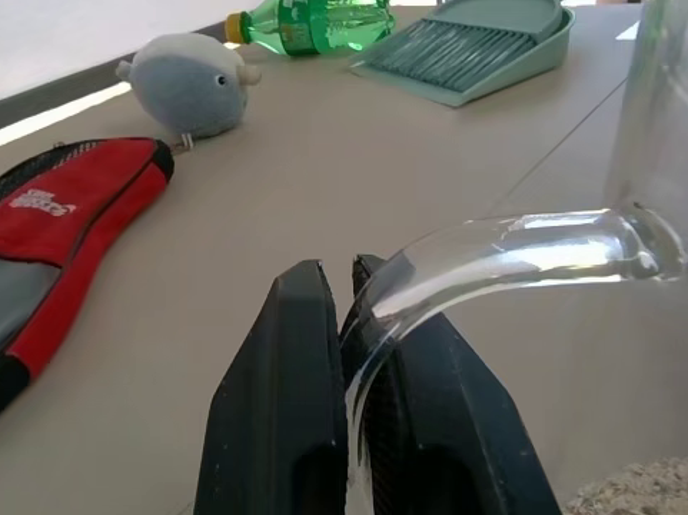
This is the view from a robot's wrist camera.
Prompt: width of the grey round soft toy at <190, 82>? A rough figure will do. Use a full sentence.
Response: Width-wise, the grey round soft toy at <190, 82> comes in at 3 inches.

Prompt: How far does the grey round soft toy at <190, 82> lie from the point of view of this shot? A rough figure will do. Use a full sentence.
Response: The grey round soft toy at <190, 82> sits 15 inches from the camera.

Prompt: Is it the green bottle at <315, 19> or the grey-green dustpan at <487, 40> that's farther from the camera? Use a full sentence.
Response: In this photo, of the green bottle at <315, 19> and the grey-green dustpan at <487, 40>, the more distant one is the green bottle.

